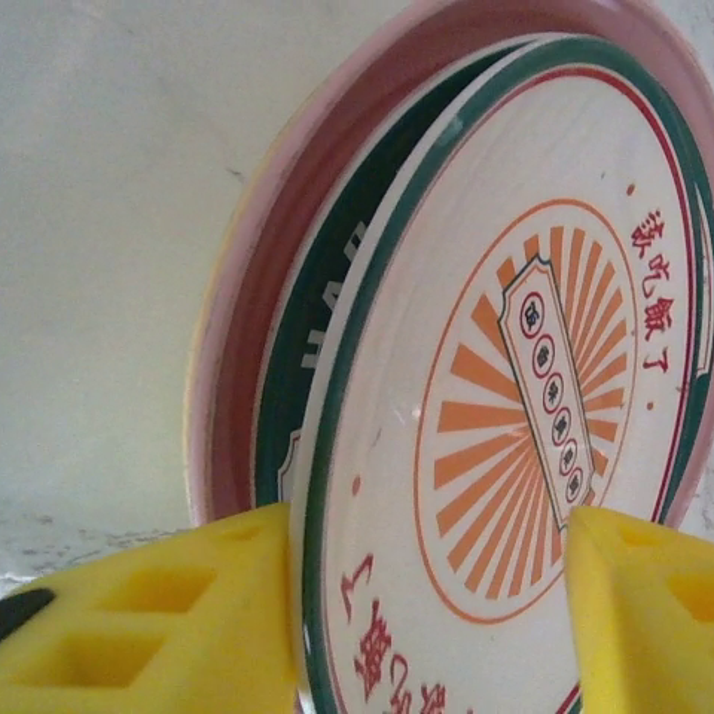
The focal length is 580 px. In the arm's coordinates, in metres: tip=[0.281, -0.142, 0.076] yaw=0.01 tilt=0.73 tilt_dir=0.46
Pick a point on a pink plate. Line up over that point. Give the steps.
Pink plate: at (433, 33)
Where the gripper would land: (276, 427)
Offset right in the image: about 0.018 m
Offset up in the image: about 0.085 m
Image right, in the arm's axes = (cos(yaw), sin(yaw)) = (cos(0.01), sin(0.01)) = (1.000, 0.010)
Image up, in the arm's axes = (-sin(yaw), cos(yaw)) = (-0.010, 1.000)
Move = offset right * image right + offset up * image up = 0.018 * (1.000, 0.010) + 0.085 * (-0.010, 1.000) = (0.017, 0.085) m
Goal = tip + move = (0.281, -0.142) + (0.017, 0.085) = (0.298, -0.057) m
Length of the move = sqrt(0.017^2 + 0.085^2) = 0.087 m
Lined up before moving (within 0.02 m)? 0.087 >= 0.02, so no
